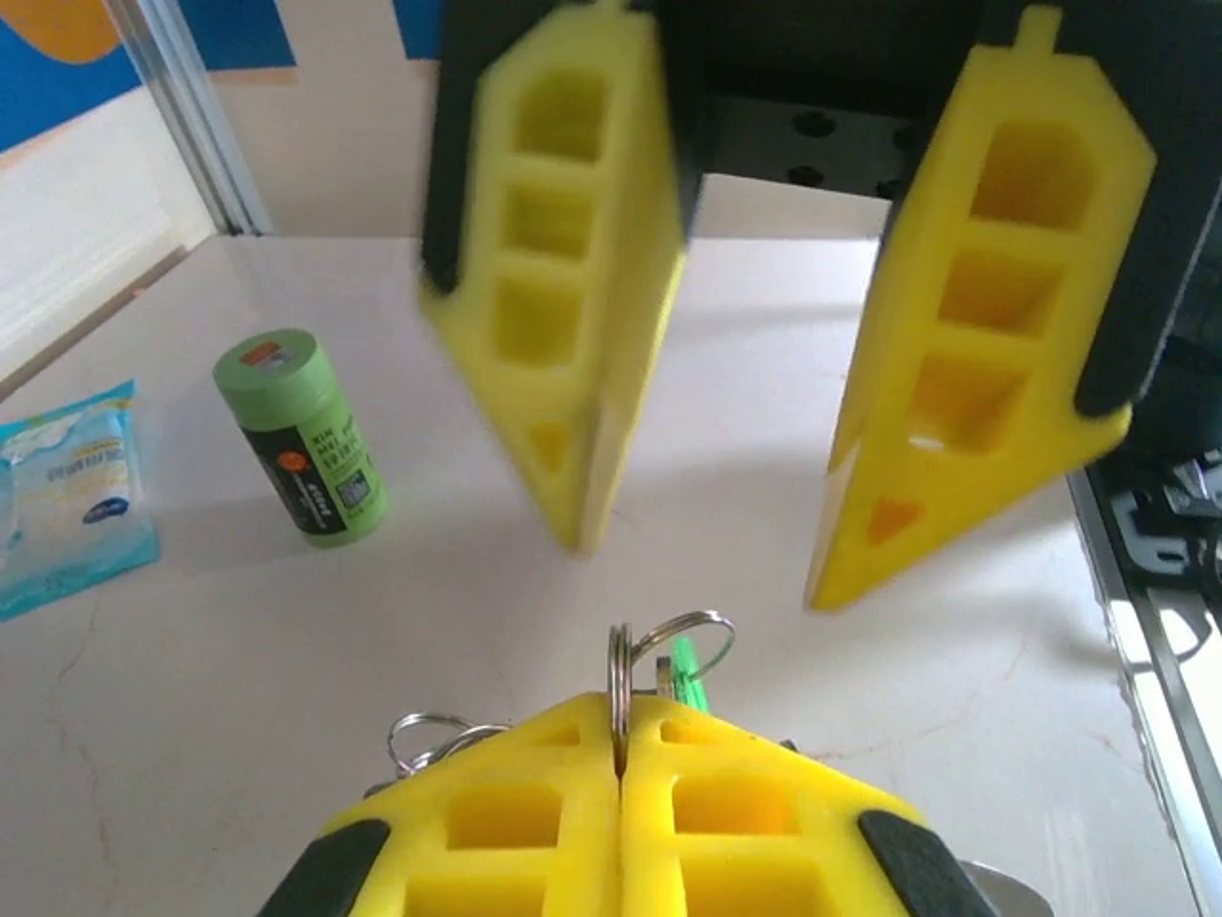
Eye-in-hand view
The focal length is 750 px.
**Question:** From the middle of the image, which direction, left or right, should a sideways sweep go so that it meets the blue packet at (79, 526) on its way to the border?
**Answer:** left

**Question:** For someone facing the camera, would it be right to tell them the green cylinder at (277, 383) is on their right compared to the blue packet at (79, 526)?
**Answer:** no

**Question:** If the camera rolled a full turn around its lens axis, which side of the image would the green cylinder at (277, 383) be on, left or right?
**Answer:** left

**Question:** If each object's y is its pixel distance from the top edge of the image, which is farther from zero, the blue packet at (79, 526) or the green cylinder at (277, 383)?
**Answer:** the blue packet

